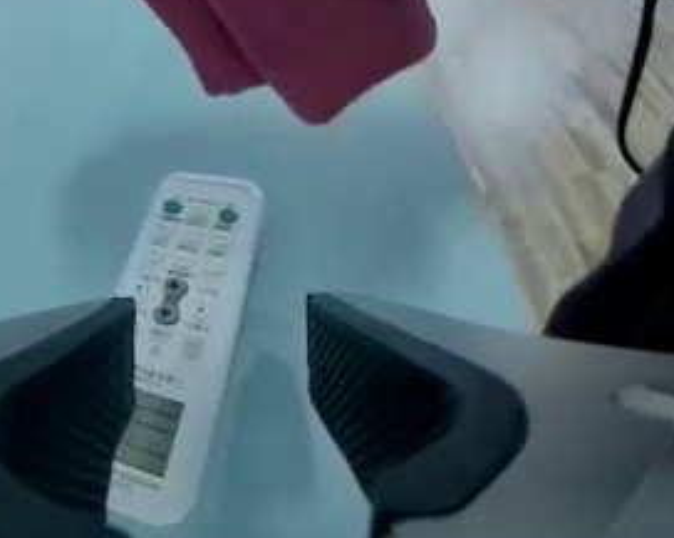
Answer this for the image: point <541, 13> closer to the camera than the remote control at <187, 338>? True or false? false
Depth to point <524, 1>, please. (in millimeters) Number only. 1612
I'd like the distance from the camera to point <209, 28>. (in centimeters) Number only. 9.0
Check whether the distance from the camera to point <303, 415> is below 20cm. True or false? true
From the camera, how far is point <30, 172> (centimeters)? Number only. 16.2
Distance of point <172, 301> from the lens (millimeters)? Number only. 133
